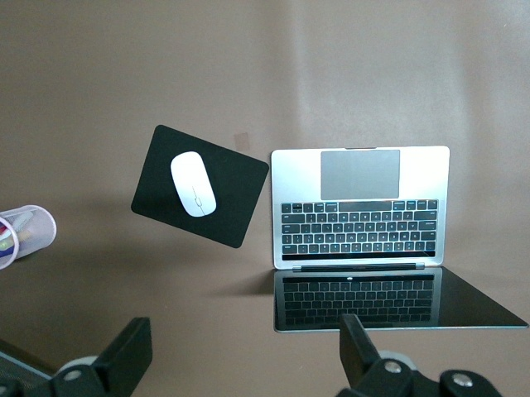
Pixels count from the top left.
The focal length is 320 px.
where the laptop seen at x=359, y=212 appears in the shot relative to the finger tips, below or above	above
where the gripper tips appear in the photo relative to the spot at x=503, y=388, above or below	above
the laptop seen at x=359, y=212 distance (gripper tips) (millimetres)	429
